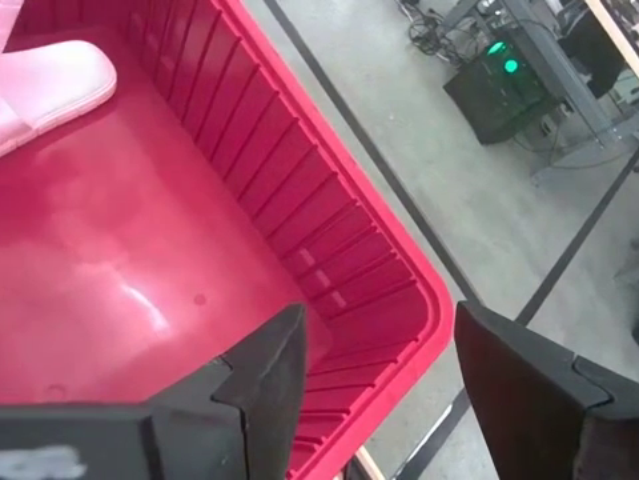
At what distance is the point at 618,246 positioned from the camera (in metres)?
2.96

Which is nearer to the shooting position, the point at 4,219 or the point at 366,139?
the point at 4,219

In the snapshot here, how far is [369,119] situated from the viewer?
2139 millimetres

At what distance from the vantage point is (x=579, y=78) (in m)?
2.28

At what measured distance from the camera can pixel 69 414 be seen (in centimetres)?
3.6

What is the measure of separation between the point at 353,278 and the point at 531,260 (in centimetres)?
221.0

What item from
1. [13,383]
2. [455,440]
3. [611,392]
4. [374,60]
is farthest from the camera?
[374,60]

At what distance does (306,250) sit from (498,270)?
192.4 centimetres

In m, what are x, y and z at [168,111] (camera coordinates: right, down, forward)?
(-0.196, -0.167, 0.572)

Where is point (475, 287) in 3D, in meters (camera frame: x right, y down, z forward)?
(0.760, 0.229, 2.059)

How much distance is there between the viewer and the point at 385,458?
1.54 m

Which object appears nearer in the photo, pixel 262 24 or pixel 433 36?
pixel 262 24

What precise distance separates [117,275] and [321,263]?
22.5cm

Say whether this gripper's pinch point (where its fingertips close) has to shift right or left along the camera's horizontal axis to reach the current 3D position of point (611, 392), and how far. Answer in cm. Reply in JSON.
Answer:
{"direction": "right", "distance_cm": 2.6}

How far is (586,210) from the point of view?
2917 mm

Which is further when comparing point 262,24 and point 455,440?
point 262,24

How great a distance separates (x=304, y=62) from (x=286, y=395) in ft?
7.12

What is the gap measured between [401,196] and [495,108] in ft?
3.05

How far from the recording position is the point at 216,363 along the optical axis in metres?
0.07

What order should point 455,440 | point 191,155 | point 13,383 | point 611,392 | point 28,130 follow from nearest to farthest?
point 611,392
point 13,383
point 28,130
point 191,155
point 455,440

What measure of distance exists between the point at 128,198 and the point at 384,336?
33.3cm

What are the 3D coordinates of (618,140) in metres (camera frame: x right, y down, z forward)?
(1.668, -0.554, 2.314)

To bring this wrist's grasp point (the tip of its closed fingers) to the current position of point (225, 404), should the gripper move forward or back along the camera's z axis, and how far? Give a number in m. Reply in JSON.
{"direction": "back", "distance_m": 0.050}

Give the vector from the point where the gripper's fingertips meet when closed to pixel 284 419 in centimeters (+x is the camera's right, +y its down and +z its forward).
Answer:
(-2.3, 1.4, -2.9)

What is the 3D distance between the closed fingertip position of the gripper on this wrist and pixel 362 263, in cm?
35.9

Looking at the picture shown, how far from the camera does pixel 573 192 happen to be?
2915mm

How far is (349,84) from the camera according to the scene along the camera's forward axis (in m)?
2.17
